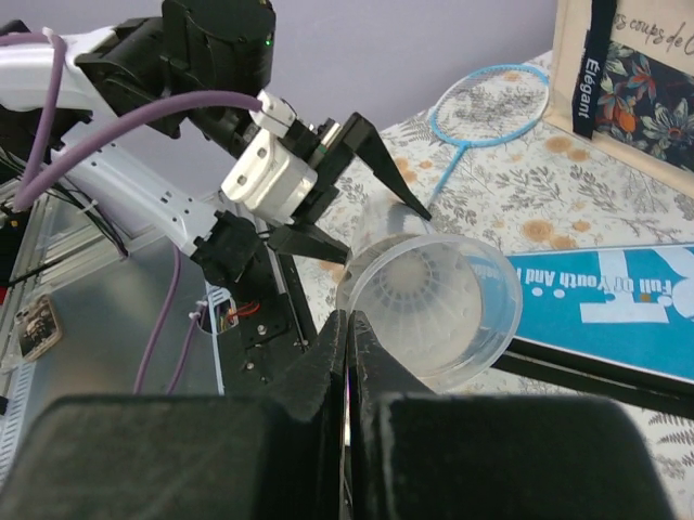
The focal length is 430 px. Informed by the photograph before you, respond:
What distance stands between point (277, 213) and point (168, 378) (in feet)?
1.56

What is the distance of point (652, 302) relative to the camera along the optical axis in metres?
0.46

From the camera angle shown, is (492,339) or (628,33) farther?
(628,33)

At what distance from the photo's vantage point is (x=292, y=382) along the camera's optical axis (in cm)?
8.4

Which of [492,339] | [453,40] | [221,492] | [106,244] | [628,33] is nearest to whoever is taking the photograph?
[221,492]

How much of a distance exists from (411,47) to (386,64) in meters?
0.06

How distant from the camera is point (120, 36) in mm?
343

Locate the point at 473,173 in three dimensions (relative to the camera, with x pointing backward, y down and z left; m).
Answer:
(-0.685, -0.147, -0.197)

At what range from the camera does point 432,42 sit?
800 millimetres

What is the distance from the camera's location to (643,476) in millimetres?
30

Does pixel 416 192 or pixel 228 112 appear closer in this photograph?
pixel 228 112

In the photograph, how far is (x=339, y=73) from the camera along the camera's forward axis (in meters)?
0.79

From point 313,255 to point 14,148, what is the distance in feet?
1.28

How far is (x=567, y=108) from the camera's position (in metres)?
0.66

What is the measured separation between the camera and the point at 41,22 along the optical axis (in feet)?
2.01

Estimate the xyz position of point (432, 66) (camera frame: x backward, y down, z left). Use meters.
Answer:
(-0.833, -0.391, -0.159)

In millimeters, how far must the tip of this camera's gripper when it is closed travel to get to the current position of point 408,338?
51

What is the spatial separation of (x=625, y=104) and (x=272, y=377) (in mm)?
641

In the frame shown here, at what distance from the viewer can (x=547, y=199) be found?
60.9 cm

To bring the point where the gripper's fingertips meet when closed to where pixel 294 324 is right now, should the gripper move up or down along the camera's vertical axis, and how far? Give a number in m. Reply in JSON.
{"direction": "down", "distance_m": 0.066}

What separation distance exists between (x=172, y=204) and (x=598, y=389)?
534 millimetres

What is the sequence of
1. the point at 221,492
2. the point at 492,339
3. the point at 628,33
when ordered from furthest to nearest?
1. the point at 628,33
2. the point at 492,339
3. the point at 221,492

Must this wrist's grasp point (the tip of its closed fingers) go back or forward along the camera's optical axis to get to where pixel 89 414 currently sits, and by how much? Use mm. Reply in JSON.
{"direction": "back", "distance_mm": 116}

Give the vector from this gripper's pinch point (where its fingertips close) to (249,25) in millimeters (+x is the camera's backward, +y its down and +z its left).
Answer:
(-119, -172, 63)

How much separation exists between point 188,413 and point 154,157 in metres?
0.87

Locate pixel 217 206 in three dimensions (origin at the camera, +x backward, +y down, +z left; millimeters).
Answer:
(-852, -117, 269)

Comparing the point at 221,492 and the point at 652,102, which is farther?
the point at 652,102
